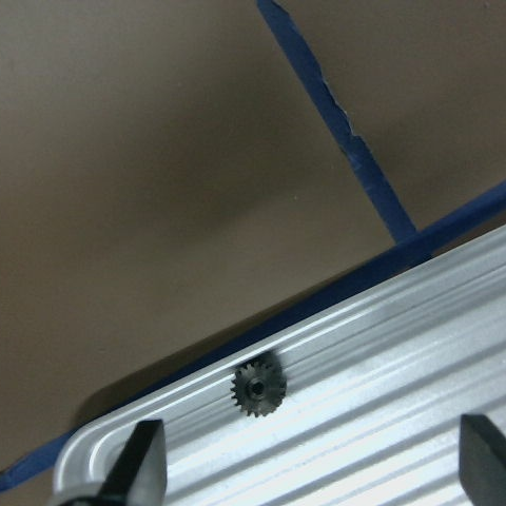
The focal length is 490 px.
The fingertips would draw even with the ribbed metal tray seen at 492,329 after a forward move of 42 millimeters.
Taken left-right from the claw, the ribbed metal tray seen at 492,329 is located 77 millimeters right.
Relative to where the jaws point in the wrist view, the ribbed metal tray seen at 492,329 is 22 millimeters up.
